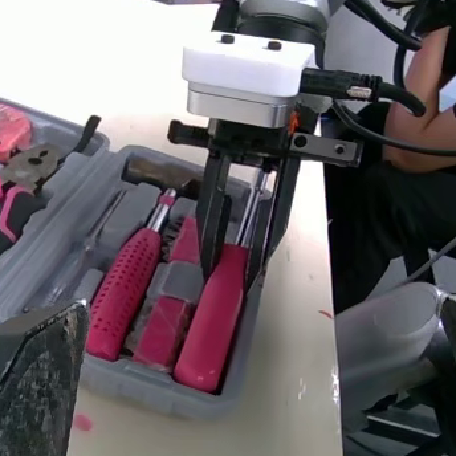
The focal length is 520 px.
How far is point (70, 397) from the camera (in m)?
0.092
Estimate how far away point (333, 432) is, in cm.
26.3
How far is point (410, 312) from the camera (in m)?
0.442
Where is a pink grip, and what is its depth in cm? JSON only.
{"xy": [199, 367], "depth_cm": 24.0}
